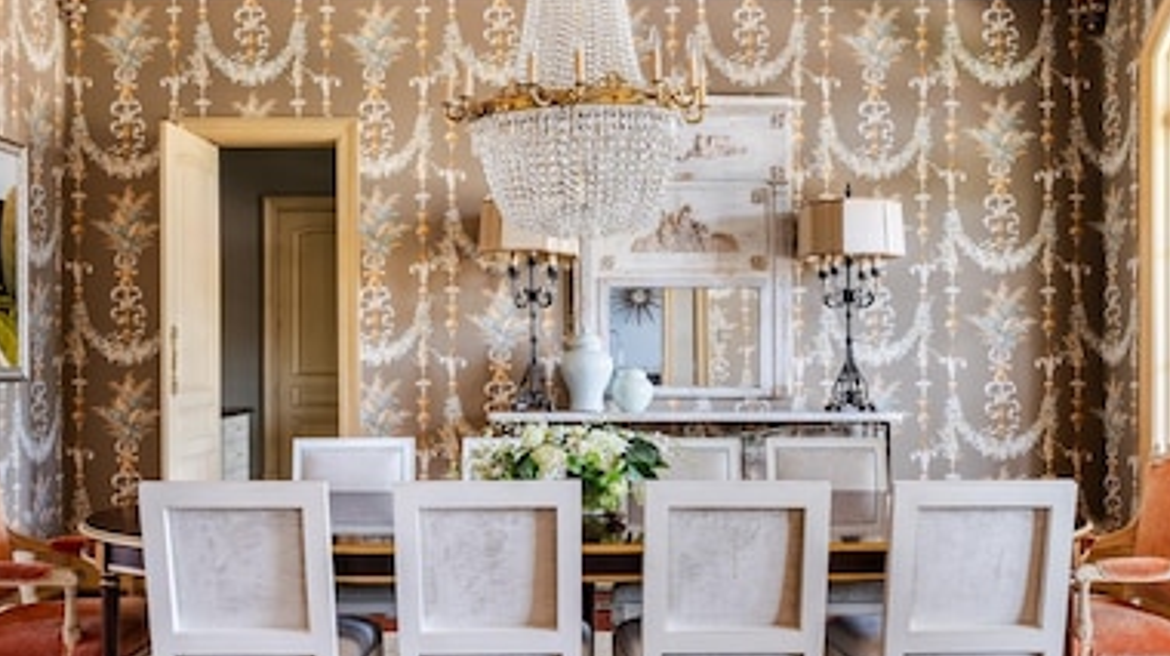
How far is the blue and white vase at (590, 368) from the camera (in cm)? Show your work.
Endpoints: (584, 333), (601, 412)
Actual span: about 38.0 cm
Span in pixels = sqrt((601 - 584)^2 + (412 - 333)^2) = 81 px
Focal length: about 1210 px
Distance from the camera = focal length * actual span / span in pixels = 1210 * 38.0 / 81 = 567.7 cm
